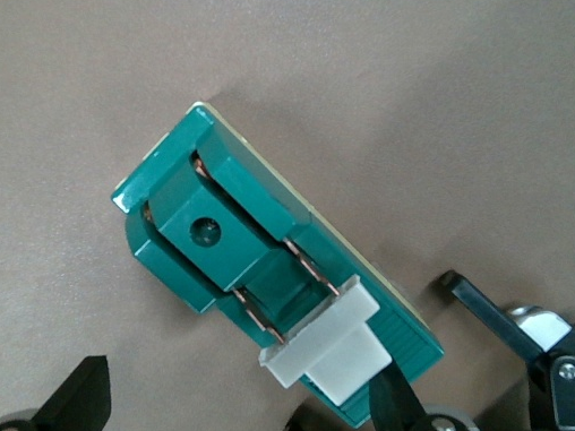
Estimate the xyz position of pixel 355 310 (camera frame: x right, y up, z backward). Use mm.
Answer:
(20, -28, -132)

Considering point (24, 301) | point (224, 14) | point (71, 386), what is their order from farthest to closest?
1. point (24, 301)
2. point (224, 14)
3. point (71, 386)

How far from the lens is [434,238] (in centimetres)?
17.3

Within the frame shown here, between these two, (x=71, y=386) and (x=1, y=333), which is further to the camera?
(x=1, y=333)

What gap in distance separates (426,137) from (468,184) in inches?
0.98

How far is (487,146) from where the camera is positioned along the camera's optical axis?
16.6 cm

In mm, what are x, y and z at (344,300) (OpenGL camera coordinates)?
(17, -25, -132)

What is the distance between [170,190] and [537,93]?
0.444ft

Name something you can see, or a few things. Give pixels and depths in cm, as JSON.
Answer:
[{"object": "switch", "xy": [197, 234], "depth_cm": 12.3}]

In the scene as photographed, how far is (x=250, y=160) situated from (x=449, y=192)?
0.266ft

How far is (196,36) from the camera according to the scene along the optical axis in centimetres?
15.3

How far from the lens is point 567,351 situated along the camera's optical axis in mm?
152

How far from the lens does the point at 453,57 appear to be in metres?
0.16

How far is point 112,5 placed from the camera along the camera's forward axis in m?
0.15

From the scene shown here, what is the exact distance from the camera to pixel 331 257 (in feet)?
0.46

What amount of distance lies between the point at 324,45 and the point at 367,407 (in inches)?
5.06

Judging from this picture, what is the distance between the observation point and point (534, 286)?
7.08 inches

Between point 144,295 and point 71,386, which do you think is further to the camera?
point 144,295
